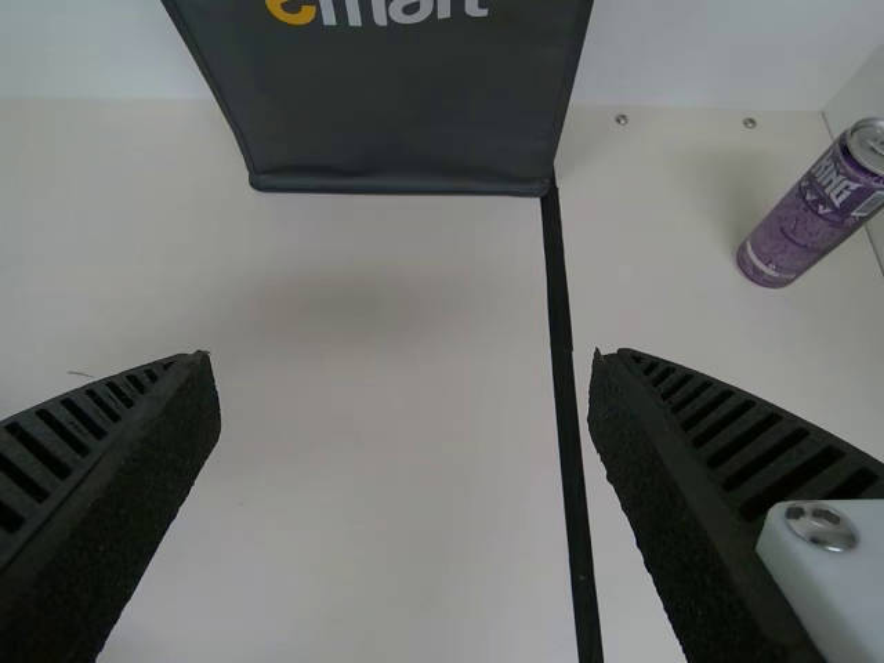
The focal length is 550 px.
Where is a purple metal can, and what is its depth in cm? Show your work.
Location: (808, 221)
Opposite edges: (797, 181), (853, 232)
Apparent size = √((853 - 797)² + (232 - 181)²) = 76 px
Real size ≈ 5.7 cm
Distance = focal length × real size / apparent size = 550 × 5.7 / 76 = 41.2 cm
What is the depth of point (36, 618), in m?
0.063
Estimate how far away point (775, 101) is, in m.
0.587
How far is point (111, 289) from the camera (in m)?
0.491
